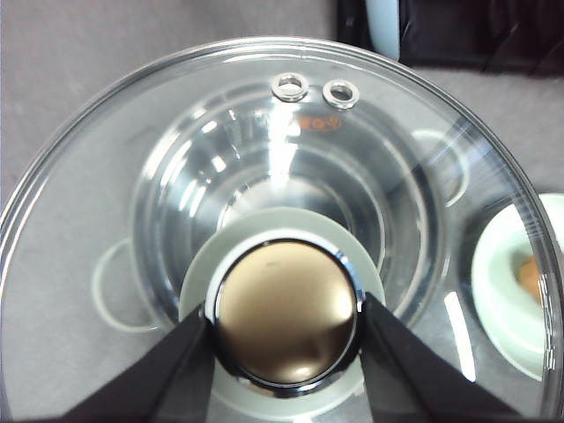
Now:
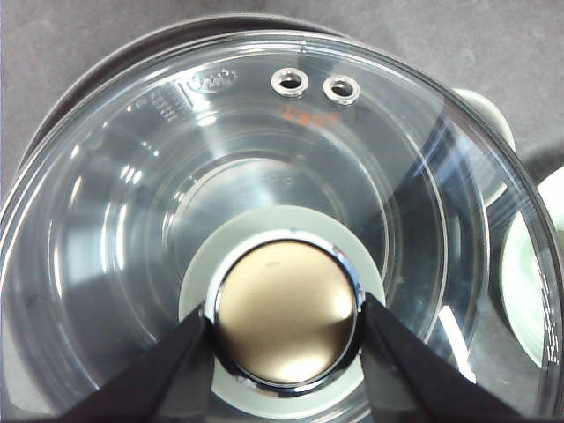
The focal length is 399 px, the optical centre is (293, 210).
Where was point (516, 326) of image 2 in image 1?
[485, 325]
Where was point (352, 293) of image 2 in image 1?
moved
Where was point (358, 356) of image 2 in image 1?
moved
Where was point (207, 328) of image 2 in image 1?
on the gripper
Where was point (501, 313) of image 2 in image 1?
[473, 314]
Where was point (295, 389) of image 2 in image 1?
moved
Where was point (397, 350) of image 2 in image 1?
on the gripper
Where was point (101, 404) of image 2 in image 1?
on the gripper
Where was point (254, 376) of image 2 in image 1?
moved
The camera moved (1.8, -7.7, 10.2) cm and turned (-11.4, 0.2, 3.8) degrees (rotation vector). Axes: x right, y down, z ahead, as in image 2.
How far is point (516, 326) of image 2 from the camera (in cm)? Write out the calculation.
Same point in image 1: (485, 325)
Lens distortion: small
With the camera's turn undone = (485, 325) rotated by (11.4, -0.2, -3.8) degrees = (481, 230)
Disparity in y = 230 - 326 = -96 px
Pixels from centre = 230 - 210 = 20 px
Depth = (focal length × move down - pixels from centre × move ahead) / disparity = (399 × (-7.7) - 20 × 10.2) / (-96) = (-3072.3 - 204) / (-96) = -3276.3 / (-96) = 34.1 cm
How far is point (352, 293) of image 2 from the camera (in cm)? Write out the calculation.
Same point in image 1: it moved, so can't triangulate
Depth by eye ≈ 11.6 cm
